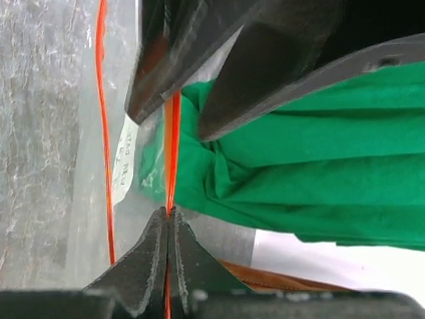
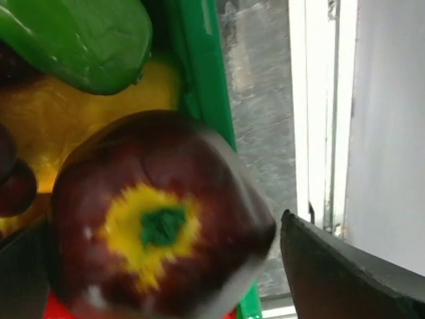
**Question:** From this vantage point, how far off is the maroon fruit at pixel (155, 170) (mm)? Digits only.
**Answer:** 100

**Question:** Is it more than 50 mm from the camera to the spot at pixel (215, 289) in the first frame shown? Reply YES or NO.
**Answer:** YES

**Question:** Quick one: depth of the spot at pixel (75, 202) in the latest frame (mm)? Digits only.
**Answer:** 99

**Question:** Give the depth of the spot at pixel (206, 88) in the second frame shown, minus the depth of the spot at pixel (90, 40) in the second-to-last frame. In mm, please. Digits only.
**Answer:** -267

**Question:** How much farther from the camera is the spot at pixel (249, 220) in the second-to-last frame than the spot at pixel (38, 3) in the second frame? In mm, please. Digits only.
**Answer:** 505

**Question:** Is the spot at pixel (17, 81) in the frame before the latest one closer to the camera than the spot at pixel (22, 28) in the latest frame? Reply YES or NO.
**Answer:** NO

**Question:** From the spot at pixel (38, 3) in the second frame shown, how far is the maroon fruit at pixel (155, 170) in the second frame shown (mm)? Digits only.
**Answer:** 48

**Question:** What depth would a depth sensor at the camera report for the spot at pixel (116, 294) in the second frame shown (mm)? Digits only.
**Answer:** 95

